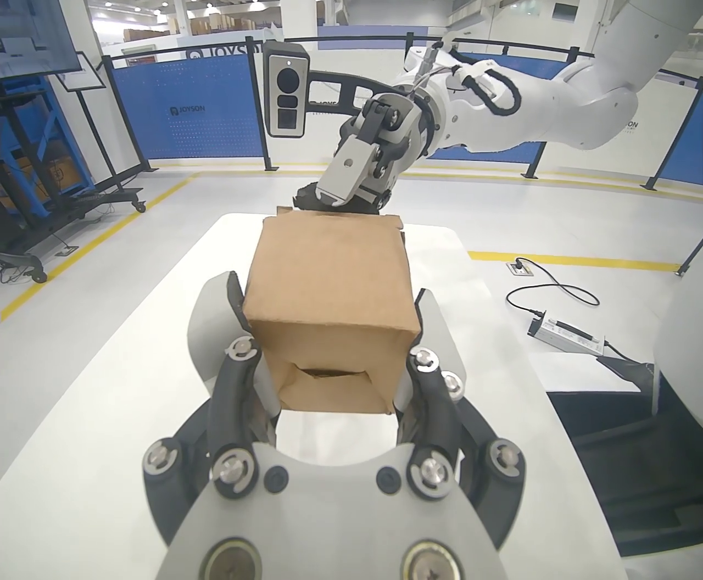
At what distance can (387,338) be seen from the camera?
0.100 metres

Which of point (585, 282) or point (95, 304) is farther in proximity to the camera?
point (585, 282)

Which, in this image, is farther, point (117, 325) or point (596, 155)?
point (596, 155)

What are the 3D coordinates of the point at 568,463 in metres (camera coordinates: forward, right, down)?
(0.254, 0.243, 0.176)

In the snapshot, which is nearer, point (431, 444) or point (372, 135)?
point (431, 444)

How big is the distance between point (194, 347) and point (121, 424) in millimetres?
287

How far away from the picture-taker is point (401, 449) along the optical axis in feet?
0.218

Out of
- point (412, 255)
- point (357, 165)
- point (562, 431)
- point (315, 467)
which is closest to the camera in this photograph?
point (315, 467)

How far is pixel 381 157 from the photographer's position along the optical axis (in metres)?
0.185

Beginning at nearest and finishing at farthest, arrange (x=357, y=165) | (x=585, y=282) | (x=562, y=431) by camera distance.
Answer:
(x=357, y=165)
(x=562, y=431)
(x=585, y=282)

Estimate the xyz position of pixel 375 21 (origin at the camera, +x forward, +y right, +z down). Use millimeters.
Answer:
(3734, 605, -4173)

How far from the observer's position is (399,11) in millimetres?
3611

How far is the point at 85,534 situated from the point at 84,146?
134.90 inches

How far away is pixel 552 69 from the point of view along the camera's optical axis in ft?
7.100

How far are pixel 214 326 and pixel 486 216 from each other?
2444 mm

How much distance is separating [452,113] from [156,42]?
4.497 m

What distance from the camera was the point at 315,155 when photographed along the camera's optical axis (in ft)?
9.412

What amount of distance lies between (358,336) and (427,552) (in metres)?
0.065

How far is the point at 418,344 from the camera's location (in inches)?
3.90

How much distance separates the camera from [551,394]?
561mm

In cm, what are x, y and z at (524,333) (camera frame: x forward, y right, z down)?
(117.8, 86.7, 17.7)

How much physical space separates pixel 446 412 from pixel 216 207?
2.506 m

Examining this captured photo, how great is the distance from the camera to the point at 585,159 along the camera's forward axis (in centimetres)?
279.3
